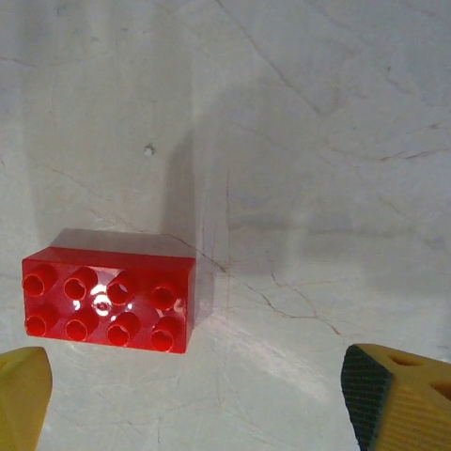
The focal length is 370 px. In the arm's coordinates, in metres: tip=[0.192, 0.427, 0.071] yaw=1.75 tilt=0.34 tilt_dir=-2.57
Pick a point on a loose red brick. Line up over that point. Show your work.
Loose red brick: pixel (112, 303)
Spot straight below the gripper: (215, 293)
Gap right in the picture ~ -0.034 m
Gap up in the picture ~ 0.003 m
Picture right, in the arm's axes = (cos(yaw), sin(yaw)) = (cos(1.75), sin(1.75)) = (-0.178, 0.984)
Picture up, in the arm's axes = (-sin(yaw), cos(yaw)) = (-0.984, -0.178)
Move = gap right * picture right + gap up * picture up = -0.034 * (-0.178, 0.984) + 0.003 * (-0.984, -0.178) = (0.003, -0.034) m
Target = tip + move = (0.192, 0.427) + (0.003, -0.034) = (0.195, 0.393) m
Distance to move = sqrt(0.003**2 + (-0.034)**2) = 0.034 m
Lined up before moving (within 0.02 m)? 0.034 >= 0.02, so no
